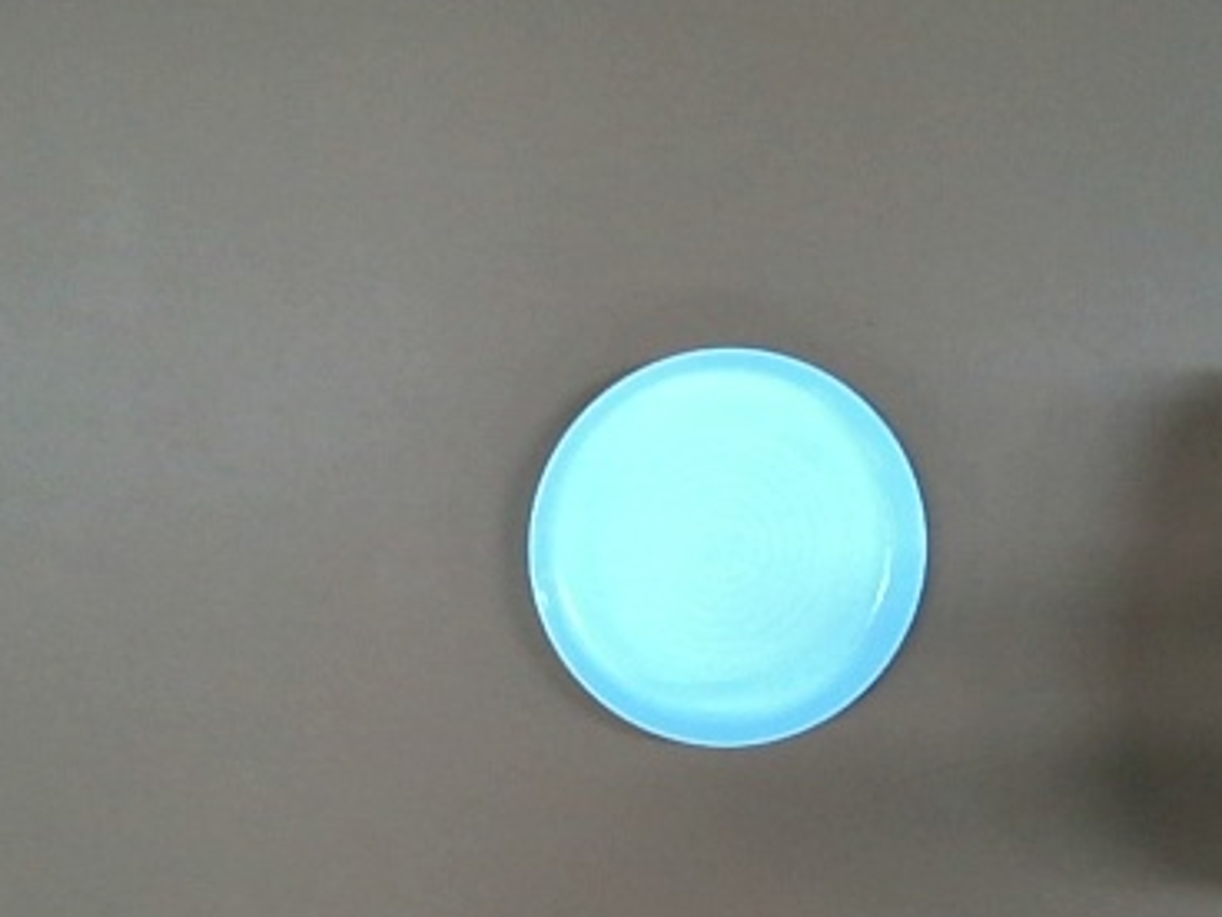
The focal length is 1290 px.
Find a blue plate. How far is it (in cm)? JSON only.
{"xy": [725, 523], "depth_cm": 61.5}
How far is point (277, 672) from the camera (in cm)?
61.7
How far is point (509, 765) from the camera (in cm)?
62.5
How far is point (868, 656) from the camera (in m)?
0.615
